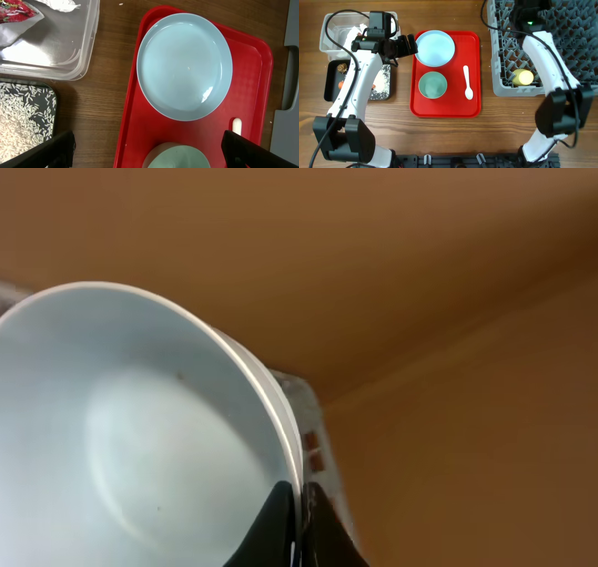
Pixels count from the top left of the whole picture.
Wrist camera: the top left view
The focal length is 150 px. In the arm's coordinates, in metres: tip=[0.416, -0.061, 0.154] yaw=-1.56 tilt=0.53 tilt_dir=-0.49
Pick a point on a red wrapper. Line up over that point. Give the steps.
Red wrapper: pixel (16, 9)
Spot straight below the gripper: (123, 106)
Offset right in the picture ≈ -0.129 m
Offset up in the picture ≈ 0.121 m
Picture right, in the arm's axes = (cos(yaw), sin(yaw)) = (cos(-1.56), sin(-1.56)) = (0.011, -1.000)
Picture up, in the arm's axes = (-sin(yaw), cos(yaw)) = (1.000, 0.011)
Move = offset right × picture right + offset up × picture up = -0.129 × (0.011, -1.000) + 0.121 × (1.000, 0.011) = (0.120, 0.130) m
New position = tip + move = (0.416, -0.061) + (0.120, 0.130) = (0.536, 0.069) m
Distance to move = √(0.120² + 0.130²) = 0.177 m
Lined up before the move (within 0.02 m)? 0.177 ≥ 0.02, so no
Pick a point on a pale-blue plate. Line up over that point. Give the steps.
Pale-blue plate: pixel (184, 65)
Spot straight below the gripper: (123, 106)
Offset right in the picture ≈ 0.111 m
Offset up in the picture ≈ 0.070 m
Picture right, in the arm's axes = (cos(yaw), sin(yaw)) = (cos(-1.56), sin(-1.56)) = (0.011, -1.000)
Picture up, in the arm's axes = (-sin(yaw), cos(yaw)) = (1.000, 0.011)
Move = offset right × picture right + offset up × picture up = 0.111 × (0.011, -1.000) + 0.070 × (1.000, 0.011) = (0.071, -0.110) m
New position = tip + move = (0.416, -0.061) + (0.071, -0.110) = (0.487, -0.171) m
Distance to move = √(0.071² + (-0.110)²) = 0.131 m
Lined up before the move (within 0.02 m)? 0.131 ≥ 0.02, so no
